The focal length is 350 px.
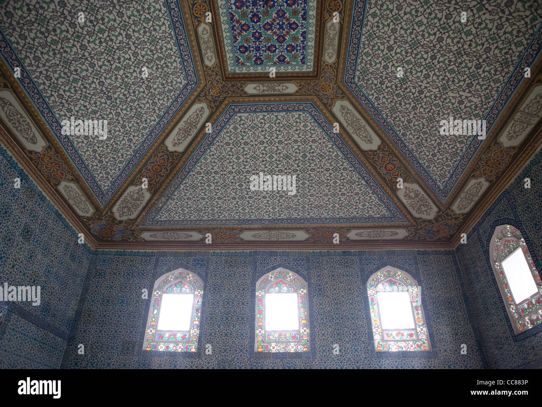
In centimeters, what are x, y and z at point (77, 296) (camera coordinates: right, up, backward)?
(-306, -146, -560)

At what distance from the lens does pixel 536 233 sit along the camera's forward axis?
412 centimetres

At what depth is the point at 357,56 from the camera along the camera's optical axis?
431 cm

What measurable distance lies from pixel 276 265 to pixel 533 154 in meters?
3.92

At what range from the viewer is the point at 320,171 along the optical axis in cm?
540

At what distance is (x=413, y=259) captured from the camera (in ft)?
19.6

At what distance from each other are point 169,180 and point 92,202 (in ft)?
3.89

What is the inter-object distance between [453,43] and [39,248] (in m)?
5.70

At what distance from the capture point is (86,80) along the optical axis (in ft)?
13.4

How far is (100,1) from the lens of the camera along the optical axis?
363cm

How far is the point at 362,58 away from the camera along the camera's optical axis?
4.31 meters

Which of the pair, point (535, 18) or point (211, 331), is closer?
point (535, 18)

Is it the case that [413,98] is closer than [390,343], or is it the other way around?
[413,98]

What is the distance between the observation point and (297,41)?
435 centimetres

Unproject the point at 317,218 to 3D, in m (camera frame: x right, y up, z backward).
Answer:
(0.78, -0.25, -5.90)

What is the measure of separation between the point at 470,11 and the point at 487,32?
29 cm

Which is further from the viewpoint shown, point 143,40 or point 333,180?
point 333,180

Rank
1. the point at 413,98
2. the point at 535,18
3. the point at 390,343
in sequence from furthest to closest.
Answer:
1. the point at 390,343
2. the point at 413,98
3. the point at 535,18

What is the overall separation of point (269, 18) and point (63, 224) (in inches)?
162

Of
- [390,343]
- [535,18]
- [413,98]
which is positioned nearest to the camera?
[535,18]

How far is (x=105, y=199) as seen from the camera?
17.8 feet

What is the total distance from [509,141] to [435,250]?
2.34 meters

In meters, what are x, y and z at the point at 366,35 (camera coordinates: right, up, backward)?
(1.11, 1.95, -4.11)
